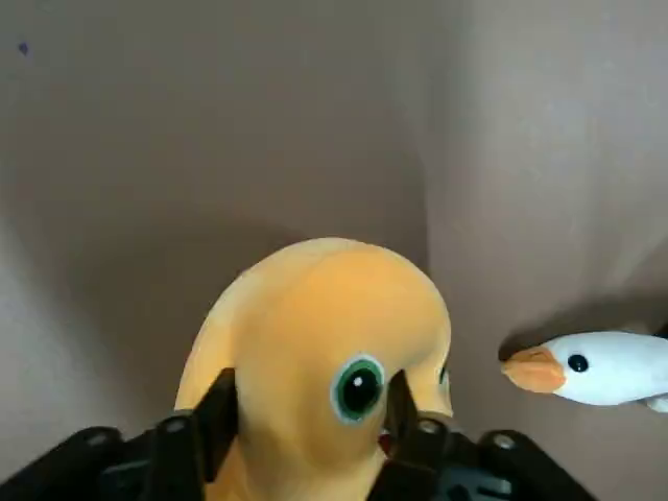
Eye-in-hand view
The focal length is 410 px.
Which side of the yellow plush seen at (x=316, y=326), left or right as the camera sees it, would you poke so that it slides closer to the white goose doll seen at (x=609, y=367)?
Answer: Left
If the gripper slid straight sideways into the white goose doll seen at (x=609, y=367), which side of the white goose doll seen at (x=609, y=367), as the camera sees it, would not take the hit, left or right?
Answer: Right
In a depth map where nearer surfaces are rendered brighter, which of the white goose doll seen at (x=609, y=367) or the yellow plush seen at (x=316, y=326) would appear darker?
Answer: The white goose doll
